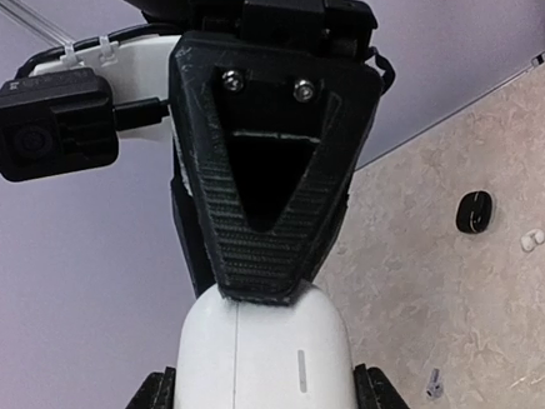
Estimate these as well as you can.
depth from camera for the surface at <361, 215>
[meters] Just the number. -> 0.723
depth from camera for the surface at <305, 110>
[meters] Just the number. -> 0.130
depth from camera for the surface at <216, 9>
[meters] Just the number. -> 0.135
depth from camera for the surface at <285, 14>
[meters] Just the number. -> 0.130
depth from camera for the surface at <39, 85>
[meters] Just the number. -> 0.139
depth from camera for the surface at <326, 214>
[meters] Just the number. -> 0.112
